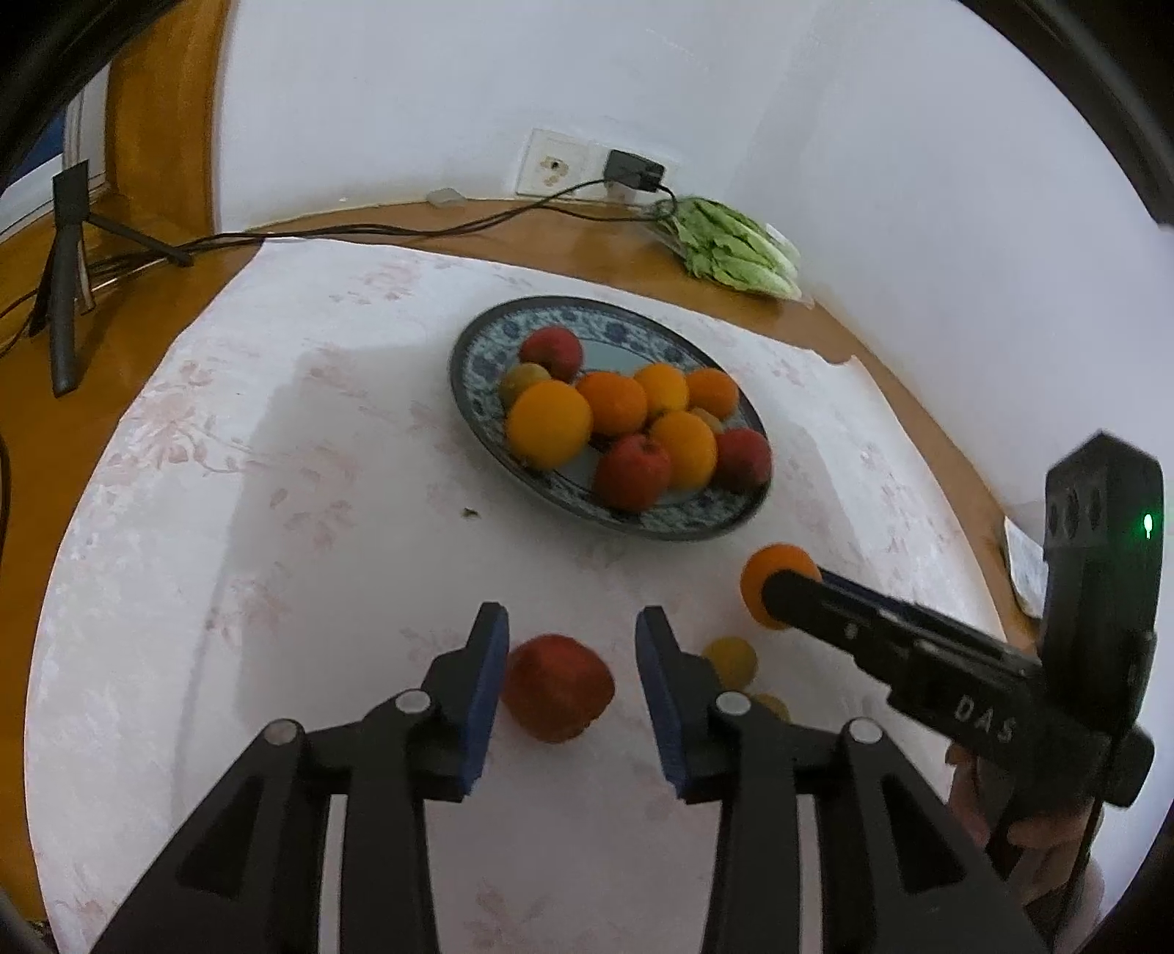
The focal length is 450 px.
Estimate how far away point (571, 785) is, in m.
0.12
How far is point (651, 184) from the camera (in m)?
0.44
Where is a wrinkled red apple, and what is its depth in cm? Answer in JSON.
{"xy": [743, 452], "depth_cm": 19.8}
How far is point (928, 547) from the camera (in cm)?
27.1
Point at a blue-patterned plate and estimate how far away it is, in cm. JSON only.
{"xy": [621, 339], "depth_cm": 27.1}
